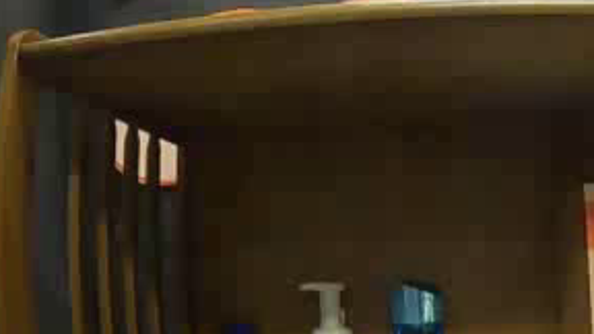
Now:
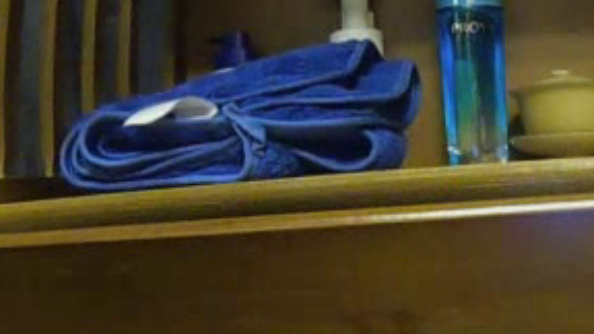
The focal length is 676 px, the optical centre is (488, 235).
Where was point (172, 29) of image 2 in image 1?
[185, 293]
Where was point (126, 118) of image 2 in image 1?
out of view
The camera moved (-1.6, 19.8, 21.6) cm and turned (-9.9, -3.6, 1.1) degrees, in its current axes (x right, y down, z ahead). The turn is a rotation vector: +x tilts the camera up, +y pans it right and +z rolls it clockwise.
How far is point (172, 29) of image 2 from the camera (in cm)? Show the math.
Same point in image 1: (185, 293)
Lens distortion: too large to triangulate
Depth ~ 57.0 cm
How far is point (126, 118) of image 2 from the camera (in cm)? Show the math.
Same point in image 1: out of view, so can't triangulate
Depth ~ 34.2 cm
